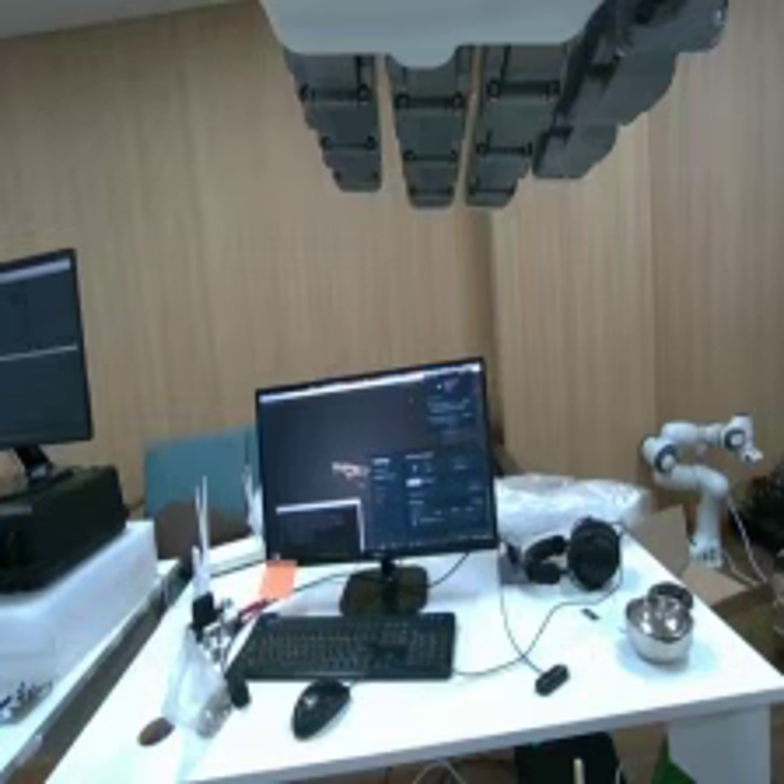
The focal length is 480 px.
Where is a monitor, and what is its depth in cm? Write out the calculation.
Location: (397, 463)
Edge pixels: (265, 488), (492, 467)
Apparent span = √((492 - 265)² + (488 - 467)²) = 228 px
True span ≈ 53.9 cm
Distance = focal length × true span / apparent span = 480 × 53.9 / 228 = 113.5 cm
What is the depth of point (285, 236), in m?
2.92
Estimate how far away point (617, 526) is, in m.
1.16
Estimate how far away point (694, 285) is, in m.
2.93
